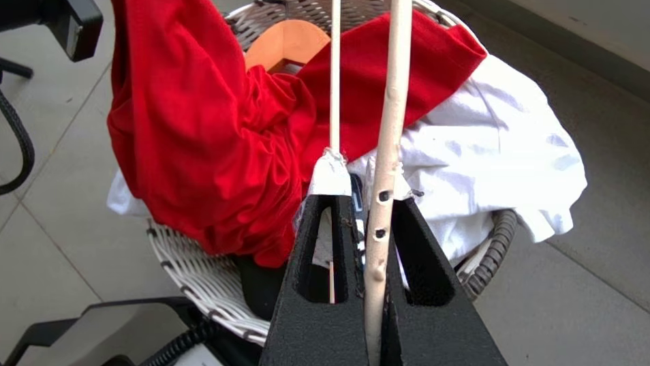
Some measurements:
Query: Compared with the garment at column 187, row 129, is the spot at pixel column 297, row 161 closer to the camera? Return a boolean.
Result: false
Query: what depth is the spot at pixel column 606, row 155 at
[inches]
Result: 24.4 in
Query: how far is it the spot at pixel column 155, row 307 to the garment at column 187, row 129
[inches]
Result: 12.5 in
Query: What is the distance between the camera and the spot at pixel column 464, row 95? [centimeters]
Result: 33.9 cm
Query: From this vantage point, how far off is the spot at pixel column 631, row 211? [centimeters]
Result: 60.1 cm
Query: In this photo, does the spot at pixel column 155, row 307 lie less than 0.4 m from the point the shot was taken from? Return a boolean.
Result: false
